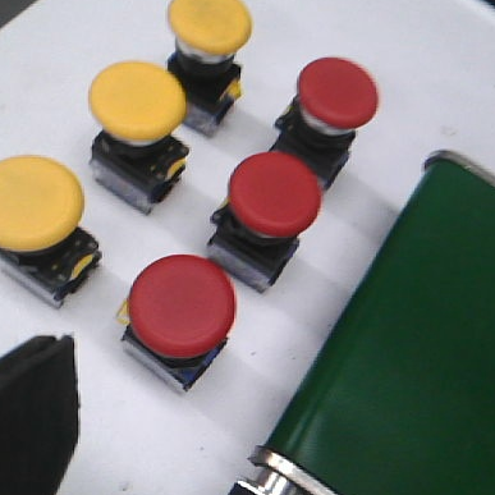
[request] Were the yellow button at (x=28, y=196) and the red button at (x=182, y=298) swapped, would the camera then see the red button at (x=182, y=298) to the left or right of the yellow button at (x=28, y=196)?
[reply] Left.
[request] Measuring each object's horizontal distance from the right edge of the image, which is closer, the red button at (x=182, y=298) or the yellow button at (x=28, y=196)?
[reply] The red button.
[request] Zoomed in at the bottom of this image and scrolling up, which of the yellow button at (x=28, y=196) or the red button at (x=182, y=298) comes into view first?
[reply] The red button.
